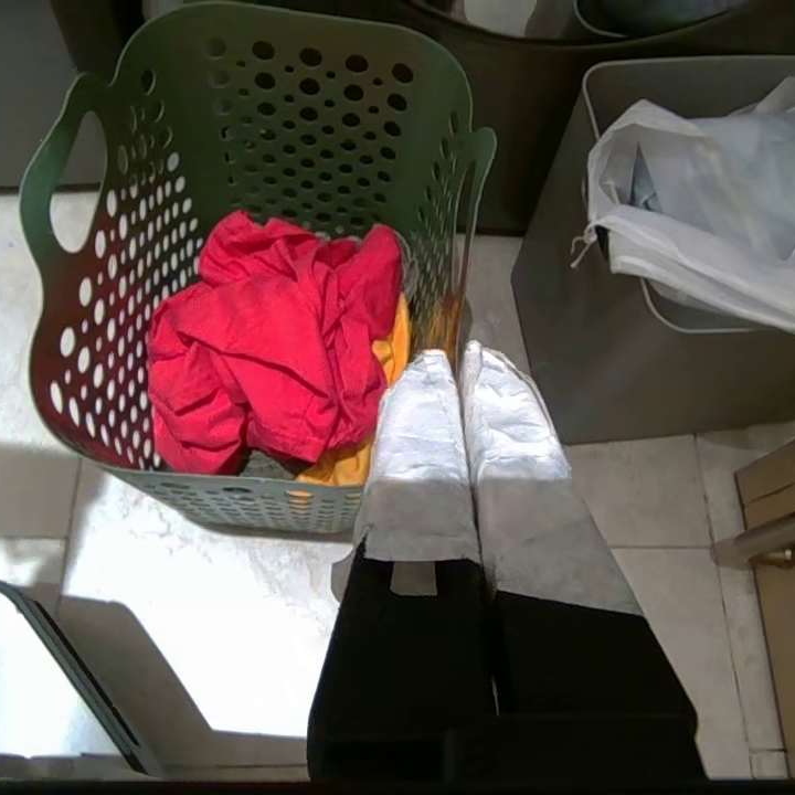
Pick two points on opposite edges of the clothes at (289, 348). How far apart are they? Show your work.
Real size: about 20.2 cm
Endpoints: (148, 335), (376, 357)
Apparent size = sqrt((376 - 148)^2 + (357 - 335)^2) = 229 px
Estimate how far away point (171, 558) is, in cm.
69.7
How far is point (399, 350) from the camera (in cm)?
65.3
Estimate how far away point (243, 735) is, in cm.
64.4
